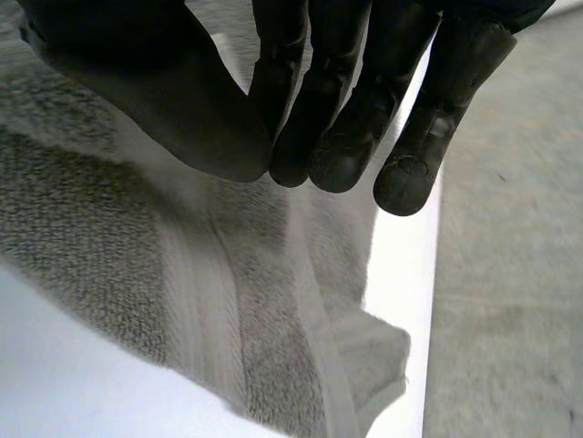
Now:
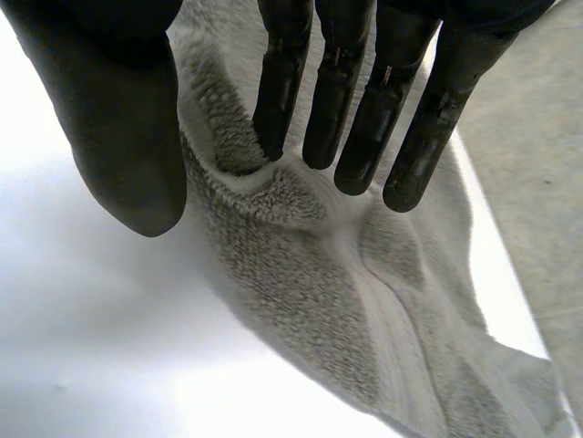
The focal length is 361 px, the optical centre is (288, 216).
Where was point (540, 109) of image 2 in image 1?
[530, 104]
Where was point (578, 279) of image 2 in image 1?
[486, 274]
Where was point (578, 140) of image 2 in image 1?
[548, 147]
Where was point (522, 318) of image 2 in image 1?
[419, 291]
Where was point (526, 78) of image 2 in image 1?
[531, 69]
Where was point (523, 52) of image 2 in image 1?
[542, 40]
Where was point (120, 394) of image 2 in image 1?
out of view
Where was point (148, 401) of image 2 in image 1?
out of view
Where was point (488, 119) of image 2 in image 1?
[479, 99]
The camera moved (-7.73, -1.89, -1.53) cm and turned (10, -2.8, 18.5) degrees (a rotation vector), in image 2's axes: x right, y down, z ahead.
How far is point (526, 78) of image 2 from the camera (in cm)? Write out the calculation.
Same point in image 1: (531, 69)
Lens distortion: small
Without the rotation = (531, 69) rotated by (-10, 2.8, -18.5) degrees = (491, 66)
Shift in x = 491 - 526 = -35 px
Pixels from centre = 491 - 288 = 203 px
Depth = (focal length * move right - pixels from centre * move ahead) / shift = (361 * (-7.73) - 203 * (-1.53)) / (-35) = (-2790.53 - (-310.59)) / (-35) = -2479.94 / (-35) = 70.9 cm
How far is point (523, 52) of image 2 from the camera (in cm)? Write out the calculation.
Same point in image 1: (542, 40)
Lens distortion: small
Without the rotation = (542, 40) rotated by (-10, 2.8, -18.5) degrees = (490, 39)
Shift in x = 490 - 523 = -33 px
Pixels from centre = 490 - 288 = 202 px
Depth = (focal length * move right - pixels from centre * move ahead) / shift = (361 * (-7.73) - 202 * (-1.53)) / (-33) = (-2790.53 - (-309.06)) / (-33) = -2481.47 / (-33) = 75.2 cm
